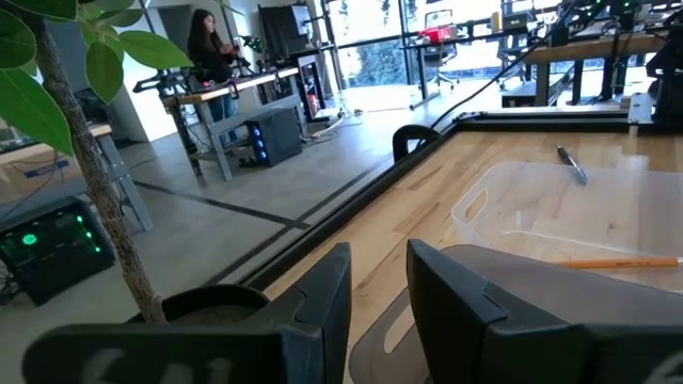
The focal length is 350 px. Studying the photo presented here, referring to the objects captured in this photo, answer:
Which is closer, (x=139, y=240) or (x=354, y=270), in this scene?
(x=354, y=270)

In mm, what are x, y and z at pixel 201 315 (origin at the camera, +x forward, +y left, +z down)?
(239, 100, 83)

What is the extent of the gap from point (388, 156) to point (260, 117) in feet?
4.204

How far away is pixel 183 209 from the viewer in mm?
2943

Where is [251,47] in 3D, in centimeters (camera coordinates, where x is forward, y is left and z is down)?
(359.8, 97.6, -155.6)

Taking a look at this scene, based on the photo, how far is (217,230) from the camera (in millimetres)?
2450

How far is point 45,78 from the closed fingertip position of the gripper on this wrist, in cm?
13.5

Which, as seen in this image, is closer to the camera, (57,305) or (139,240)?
(57,305)

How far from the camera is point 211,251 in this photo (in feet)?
7.202

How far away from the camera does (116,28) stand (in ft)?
0.651

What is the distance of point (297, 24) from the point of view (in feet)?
12.664

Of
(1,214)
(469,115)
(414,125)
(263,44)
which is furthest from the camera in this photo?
(263,44)

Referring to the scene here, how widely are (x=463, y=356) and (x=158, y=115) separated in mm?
5754

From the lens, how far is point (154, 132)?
4.976 m

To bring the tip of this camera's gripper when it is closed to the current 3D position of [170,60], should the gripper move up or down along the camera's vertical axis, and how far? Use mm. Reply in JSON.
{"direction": "up", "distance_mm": 95}

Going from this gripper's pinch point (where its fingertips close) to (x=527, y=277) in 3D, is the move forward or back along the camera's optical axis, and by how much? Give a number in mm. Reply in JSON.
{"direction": "forward", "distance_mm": 138}

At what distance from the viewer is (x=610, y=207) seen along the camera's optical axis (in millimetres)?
409

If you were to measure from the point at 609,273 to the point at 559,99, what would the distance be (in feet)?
8.657

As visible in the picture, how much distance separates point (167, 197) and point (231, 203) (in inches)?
33.89

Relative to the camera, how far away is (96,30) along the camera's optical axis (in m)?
0.177

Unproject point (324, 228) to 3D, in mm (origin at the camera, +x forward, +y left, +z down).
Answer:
(472, 27, 44)

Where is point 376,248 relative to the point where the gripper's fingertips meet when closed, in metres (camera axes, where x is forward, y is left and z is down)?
(0.320, -0.029, 0.045)

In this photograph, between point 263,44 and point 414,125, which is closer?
point 414,125

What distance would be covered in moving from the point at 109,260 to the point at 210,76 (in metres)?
1.960

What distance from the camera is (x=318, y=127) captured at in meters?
4.278

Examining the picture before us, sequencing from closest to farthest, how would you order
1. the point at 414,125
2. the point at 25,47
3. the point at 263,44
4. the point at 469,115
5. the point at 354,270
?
1. the point at 25,47
2. the point at 354,270
3. the point at 414,125
4. the point at 469,115
5. the point at 263,44

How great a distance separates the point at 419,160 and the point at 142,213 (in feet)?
8.986
